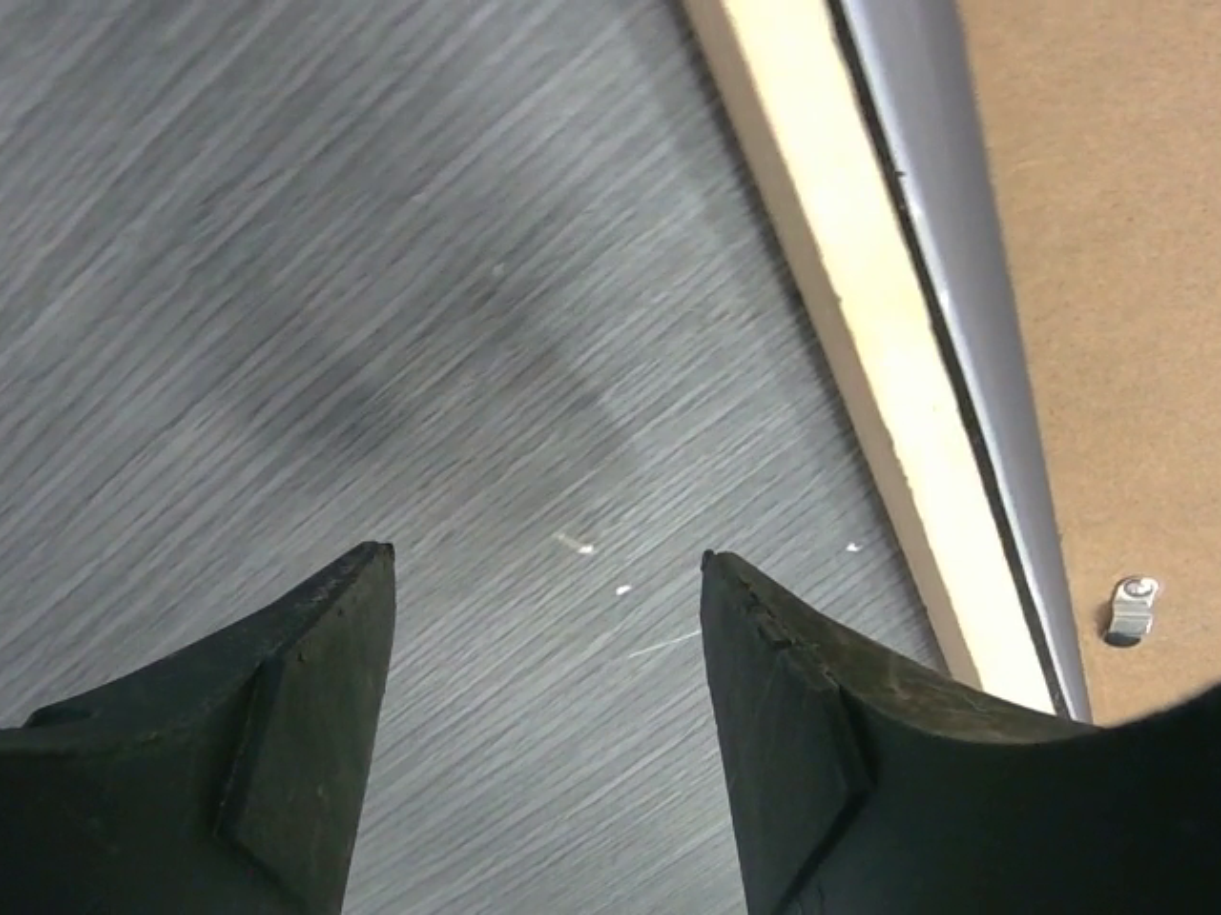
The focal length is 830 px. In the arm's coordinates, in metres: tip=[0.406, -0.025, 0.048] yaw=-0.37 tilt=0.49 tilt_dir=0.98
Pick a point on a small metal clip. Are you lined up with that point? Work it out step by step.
Small metal clip: at (1139, 589)
Spot straight below the gripper: (530, 492)
Gap right in the picture ≈ 0.159 m
Gap up in the picture ≈ -0.038 m
Picture right, in the arm's axes = (cos(yaw), sin(yaw)) = (cos(-0.37), sin(-0.37)) = (0.932, -0.362)
Picture up, in the arm's axes = (-sin(yaw), cos(yaw)) = (0.362, 0.932)
Move = gap right × picture right + gap up × picture up = 0.159 × (0.932, -0.362) + (-0.038) × (0.362, 0.932) = (0.134, -0.093) m
New position = tip + move = (0.406, -0.025) + (0.134, -0.093) = (0.540, -0.118) m
Length of the move = √(0.134² + (-0.093)²) = 0.163 m
Lined up (within 0.02 m)? 0.163 ≥ 0.02, so no
